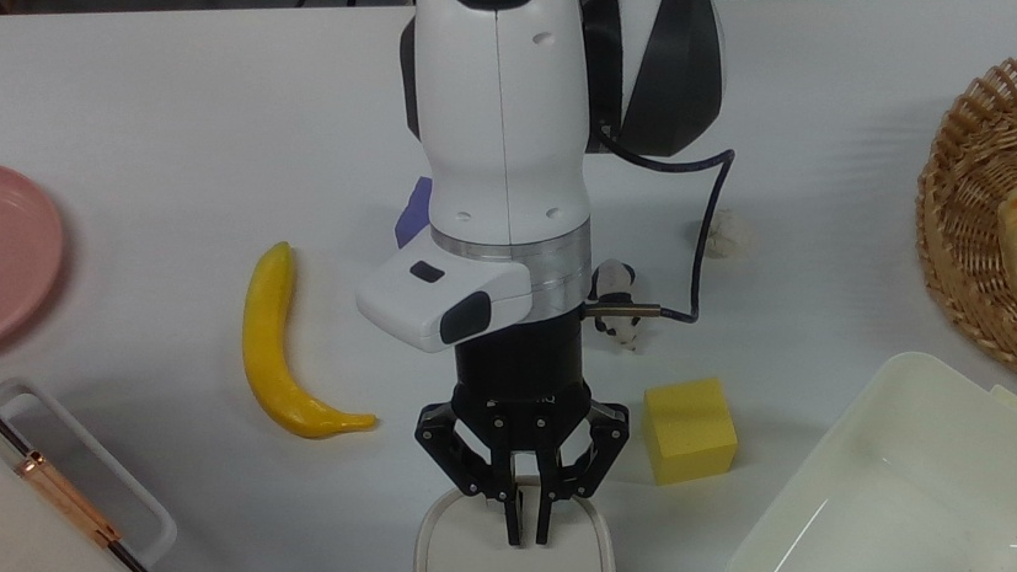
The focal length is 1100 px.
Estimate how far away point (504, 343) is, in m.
0.601
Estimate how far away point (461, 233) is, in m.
0.564
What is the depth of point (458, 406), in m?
0.657
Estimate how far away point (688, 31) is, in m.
0.598
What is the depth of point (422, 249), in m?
0.586
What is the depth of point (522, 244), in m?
0.562
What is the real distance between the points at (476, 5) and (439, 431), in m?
0.262
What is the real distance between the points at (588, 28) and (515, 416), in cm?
22.4
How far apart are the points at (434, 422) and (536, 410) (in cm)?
6.5
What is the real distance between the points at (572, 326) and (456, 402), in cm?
9.1
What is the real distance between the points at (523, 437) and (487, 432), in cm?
2.2
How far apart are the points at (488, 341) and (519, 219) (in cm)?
7.8
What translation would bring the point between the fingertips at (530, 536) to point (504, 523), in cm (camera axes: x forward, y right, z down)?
-1.4, -1.6, -1.0
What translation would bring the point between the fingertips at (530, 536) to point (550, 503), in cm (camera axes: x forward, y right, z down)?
-2.4, 1.4, -2.4
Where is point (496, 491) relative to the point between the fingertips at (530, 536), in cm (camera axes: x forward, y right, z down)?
-3.5, -1.9, -3.3
